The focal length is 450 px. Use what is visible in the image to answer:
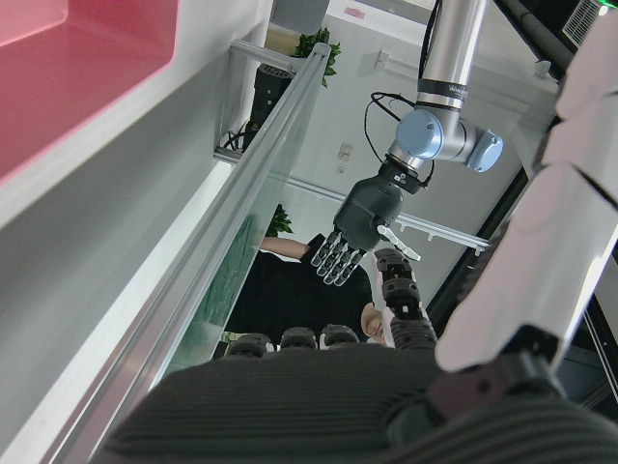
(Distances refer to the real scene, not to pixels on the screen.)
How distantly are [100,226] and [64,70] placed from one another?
0.980 feet

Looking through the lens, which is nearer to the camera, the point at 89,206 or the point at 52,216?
the point at 52,216

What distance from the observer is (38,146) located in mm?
273

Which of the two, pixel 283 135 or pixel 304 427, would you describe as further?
pixel 283 135

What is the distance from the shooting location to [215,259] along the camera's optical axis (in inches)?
17.97

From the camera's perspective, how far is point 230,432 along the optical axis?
0.250 feet

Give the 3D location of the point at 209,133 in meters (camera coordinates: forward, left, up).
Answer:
(0.969, 0.219, 0.219)

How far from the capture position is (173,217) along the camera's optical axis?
0.916 meters

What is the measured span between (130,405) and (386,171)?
64.1cm

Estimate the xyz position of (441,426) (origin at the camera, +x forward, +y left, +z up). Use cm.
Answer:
(6.8, -2.0, -2.9)

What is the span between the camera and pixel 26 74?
32.3 cm

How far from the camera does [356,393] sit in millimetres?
83

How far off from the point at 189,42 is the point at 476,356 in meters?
0.723

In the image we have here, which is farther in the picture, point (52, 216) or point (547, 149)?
point (52, 216)

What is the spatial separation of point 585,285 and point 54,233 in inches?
21.18

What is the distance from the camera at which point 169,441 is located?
76mm

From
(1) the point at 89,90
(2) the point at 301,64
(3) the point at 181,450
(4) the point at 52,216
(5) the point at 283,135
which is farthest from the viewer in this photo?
(2) the point at 301,64

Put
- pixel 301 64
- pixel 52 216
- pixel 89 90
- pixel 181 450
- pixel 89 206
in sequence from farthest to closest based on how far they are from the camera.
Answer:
pixel 301 64 → pixel 89 206 → pixel 52 216 → pixel 89 90 → pixel 181 450

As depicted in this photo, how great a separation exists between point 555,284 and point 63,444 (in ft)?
1.068

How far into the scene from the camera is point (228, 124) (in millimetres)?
1120

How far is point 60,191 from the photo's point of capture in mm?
484

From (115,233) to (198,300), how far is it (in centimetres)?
30.8

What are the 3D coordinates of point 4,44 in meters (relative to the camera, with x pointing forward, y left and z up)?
(0.338, 0.233, 0.145)
